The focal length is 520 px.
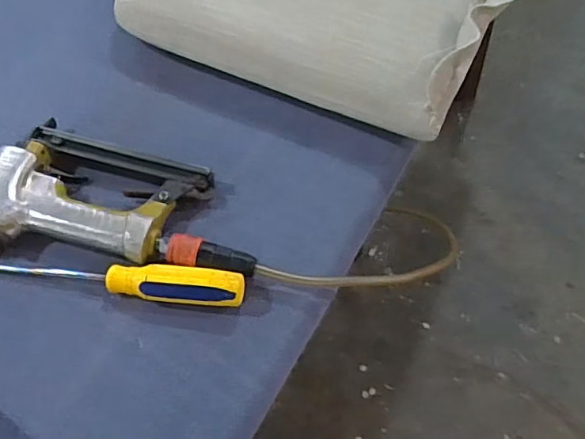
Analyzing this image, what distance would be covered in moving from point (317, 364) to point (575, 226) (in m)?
0.762

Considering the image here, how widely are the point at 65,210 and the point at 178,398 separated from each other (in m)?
0.185

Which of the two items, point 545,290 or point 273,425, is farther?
point 545,290

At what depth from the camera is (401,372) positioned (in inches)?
44.14

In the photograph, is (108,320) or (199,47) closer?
(108,320)

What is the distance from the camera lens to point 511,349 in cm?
112.1

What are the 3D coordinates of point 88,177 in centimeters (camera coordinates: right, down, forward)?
(-19.5, -4.0, 49.0)

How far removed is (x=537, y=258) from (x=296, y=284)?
94.7 cm

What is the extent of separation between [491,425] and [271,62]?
925mm

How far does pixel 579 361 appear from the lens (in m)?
1.140

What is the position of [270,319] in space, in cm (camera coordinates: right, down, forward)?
(-1.9, 8.4, 43.3)

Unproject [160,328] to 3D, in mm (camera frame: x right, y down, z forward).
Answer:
(-108, 89, 420)

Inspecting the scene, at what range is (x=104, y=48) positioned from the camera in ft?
1.860

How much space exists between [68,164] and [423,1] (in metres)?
0.378

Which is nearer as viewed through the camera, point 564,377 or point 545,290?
point 564,377

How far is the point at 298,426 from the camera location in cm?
104.1

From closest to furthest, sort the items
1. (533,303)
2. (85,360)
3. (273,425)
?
(85,360) → (273,425) → (533,303)

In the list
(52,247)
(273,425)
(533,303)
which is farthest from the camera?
(533,303)

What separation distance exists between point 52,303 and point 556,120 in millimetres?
1431

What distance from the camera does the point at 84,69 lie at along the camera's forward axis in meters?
0.556

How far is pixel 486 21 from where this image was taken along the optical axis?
537 millimetres

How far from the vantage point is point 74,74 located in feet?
1.812

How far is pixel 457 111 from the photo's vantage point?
4.893 feet
